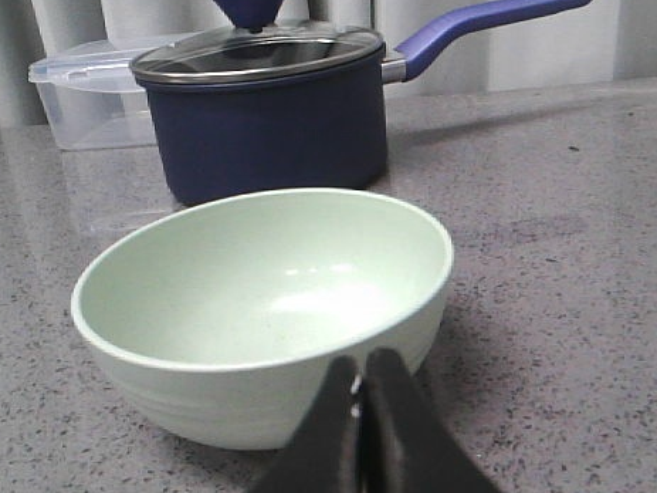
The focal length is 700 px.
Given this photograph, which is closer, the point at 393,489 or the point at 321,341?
the point at 393,489

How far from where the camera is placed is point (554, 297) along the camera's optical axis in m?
0.316

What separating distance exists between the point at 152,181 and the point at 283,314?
25.8cm

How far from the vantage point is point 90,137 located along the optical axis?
62.7 cm

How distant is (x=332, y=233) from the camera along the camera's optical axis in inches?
12.41

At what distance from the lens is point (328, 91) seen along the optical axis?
421 mm

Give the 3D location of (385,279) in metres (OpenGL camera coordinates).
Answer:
(0.024, -0.014, -0.299)

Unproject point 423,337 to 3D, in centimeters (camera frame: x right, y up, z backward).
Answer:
(3.1, -2.9, -22.5)

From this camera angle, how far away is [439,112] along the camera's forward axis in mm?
622

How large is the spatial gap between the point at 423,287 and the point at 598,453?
8.4cm

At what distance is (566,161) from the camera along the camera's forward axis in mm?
474

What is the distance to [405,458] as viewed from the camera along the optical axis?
0.081 m

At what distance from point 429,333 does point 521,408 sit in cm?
5.2

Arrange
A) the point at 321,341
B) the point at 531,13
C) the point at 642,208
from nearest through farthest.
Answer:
the point at 321,341 < the point at 642,208 < the point at 531,13

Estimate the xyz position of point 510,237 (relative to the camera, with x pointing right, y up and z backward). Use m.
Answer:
(0.099, 0.005, -0.375)

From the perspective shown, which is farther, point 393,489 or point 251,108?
point 251,108

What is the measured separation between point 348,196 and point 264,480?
0.236 meters

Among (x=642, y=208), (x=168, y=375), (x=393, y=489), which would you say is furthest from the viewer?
(x=642, y=208)

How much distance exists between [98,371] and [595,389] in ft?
0.667

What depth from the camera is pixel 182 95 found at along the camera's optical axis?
42.0 centimetres

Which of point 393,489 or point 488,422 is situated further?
point 488,422

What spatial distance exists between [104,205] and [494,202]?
0.881 feet

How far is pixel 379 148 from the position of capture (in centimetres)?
47.3
